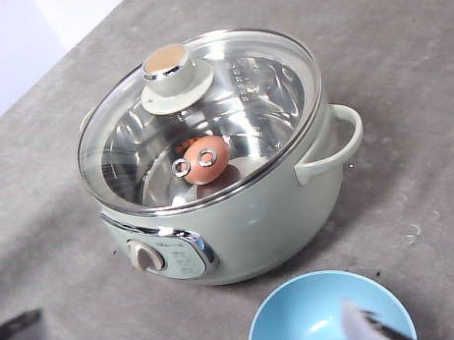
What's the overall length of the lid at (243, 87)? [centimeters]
22.6

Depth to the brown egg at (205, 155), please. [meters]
0.443

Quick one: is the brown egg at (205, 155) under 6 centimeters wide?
Yes.

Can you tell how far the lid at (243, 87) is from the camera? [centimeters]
46.1

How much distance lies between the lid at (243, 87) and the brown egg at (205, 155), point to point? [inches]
3.4

